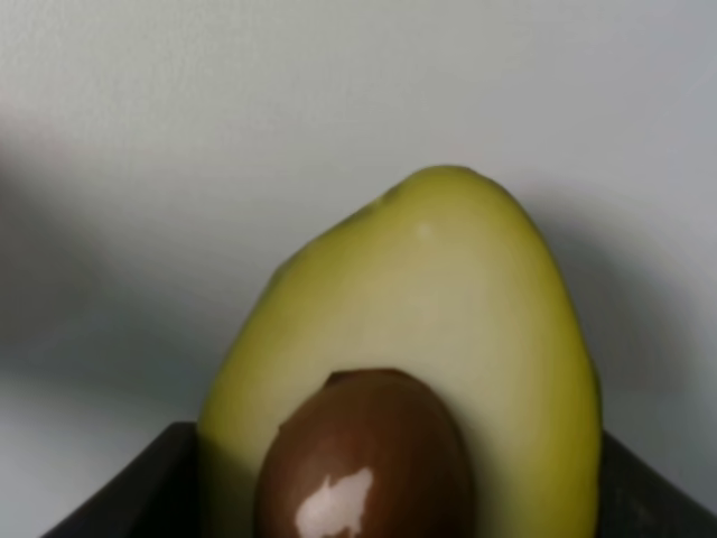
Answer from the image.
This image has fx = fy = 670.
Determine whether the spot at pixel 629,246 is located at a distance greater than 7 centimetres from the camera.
yes
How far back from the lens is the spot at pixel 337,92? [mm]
I'd say 126 millimetres.
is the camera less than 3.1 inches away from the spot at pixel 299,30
no
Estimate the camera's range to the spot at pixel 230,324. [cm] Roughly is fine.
Somewhere near 14 centimetres.
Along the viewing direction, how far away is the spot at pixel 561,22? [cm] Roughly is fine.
Around 12 centimetres.
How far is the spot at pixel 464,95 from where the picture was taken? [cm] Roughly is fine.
Estimated at 12 centimetres.
